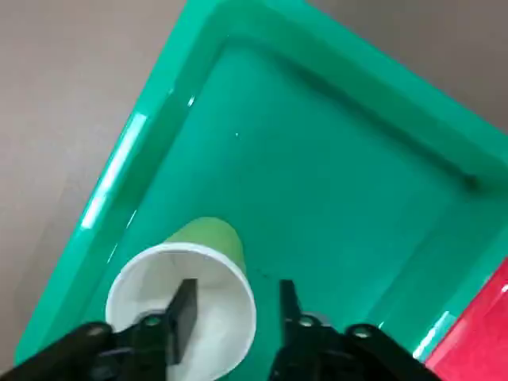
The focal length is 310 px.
Which side of the fingers is the green cup at (221, 317) on, and how far over? Answer in cm.

left: 1.1 cm

How far forward until the jaws are level with the green cup at (221, 317)? Answer in cm.

0.8 cm

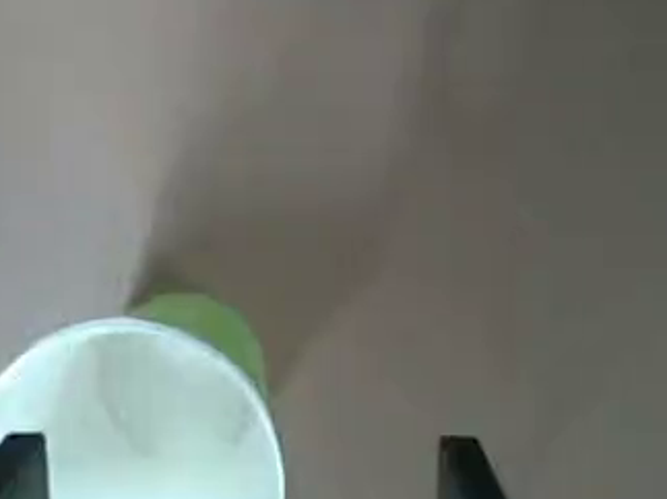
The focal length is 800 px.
Which side of the fingers is the green cup at (133, 479) on, and how far over? Answer in cm.

left: 3.6 cm

How far forward until the jaws are level with the green cup at (133, 479)? Answer in cm.

6.3 cm

